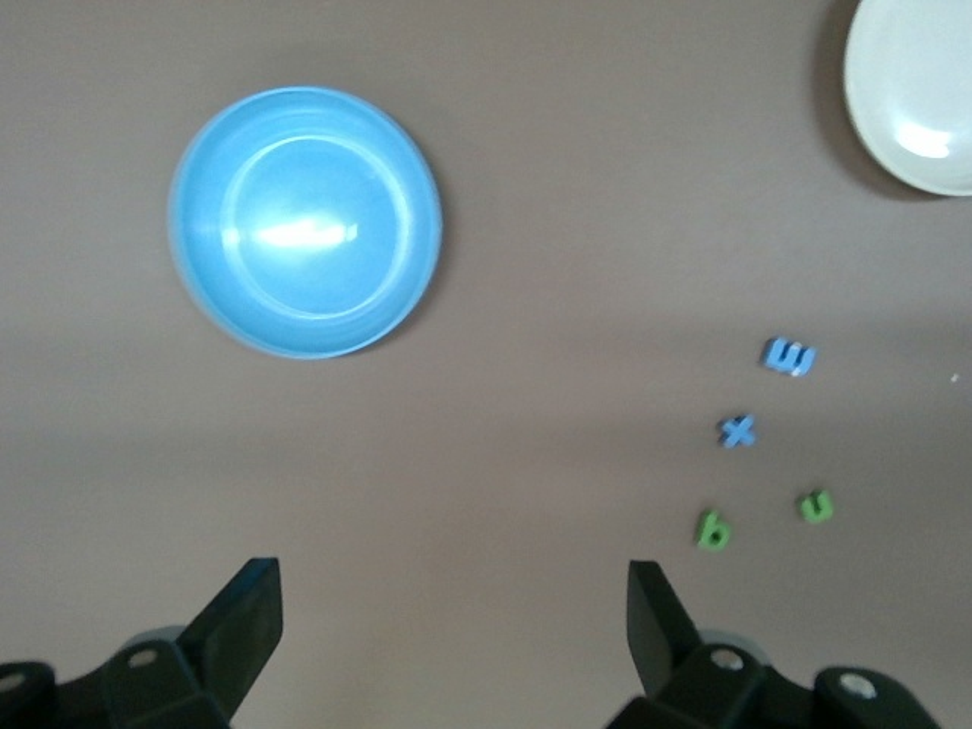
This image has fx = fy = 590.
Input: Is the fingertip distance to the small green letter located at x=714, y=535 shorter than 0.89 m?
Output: Yes.
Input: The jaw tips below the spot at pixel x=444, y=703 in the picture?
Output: No.
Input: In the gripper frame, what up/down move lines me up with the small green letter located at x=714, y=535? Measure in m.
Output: down by 0.113
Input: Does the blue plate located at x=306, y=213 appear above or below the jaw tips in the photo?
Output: Above.
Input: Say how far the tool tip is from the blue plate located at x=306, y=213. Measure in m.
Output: 0.371
